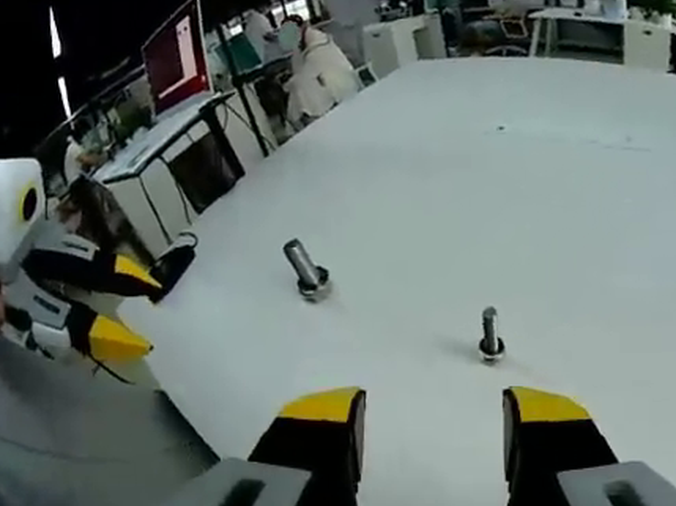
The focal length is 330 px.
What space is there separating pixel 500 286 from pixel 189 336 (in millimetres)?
363

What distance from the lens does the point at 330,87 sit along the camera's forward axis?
2.240 m

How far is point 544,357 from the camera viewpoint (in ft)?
0.681

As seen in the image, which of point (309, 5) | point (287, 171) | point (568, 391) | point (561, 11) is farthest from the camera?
point (309, 5)

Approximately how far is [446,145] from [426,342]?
352 millimetres

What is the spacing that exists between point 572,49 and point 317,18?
4184mm

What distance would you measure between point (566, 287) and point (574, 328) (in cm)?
4.4

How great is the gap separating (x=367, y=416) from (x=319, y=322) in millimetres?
114

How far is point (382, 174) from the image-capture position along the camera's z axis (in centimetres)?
49.2

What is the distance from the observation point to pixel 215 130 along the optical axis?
874 millimetres

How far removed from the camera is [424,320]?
0.279 m

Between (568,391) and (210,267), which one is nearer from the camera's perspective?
(568,391)

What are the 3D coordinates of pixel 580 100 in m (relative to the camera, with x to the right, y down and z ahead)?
(0.467, -0.316, 0.484)

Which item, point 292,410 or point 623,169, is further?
point 623,169

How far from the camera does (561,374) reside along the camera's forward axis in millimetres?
191

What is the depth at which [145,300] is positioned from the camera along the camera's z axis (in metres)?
0.499

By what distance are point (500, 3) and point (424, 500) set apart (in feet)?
19.804

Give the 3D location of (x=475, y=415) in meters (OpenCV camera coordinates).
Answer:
(0.091, 0.117, 0.202)

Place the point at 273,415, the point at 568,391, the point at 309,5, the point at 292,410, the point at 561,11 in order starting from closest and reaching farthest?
the point at 292,410 < the point at 568,391 < the point at 273,415 < the point at 561,11 < the point at 309,5

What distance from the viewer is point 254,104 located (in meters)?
2.526

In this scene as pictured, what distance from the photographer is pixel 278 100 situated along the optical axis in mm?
2965

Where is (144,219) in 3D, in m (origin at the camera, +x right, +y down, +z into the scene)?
(-1.401, -0.215, 2.070)

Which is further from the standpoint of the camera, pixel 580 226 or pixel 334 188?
pixel 334 188
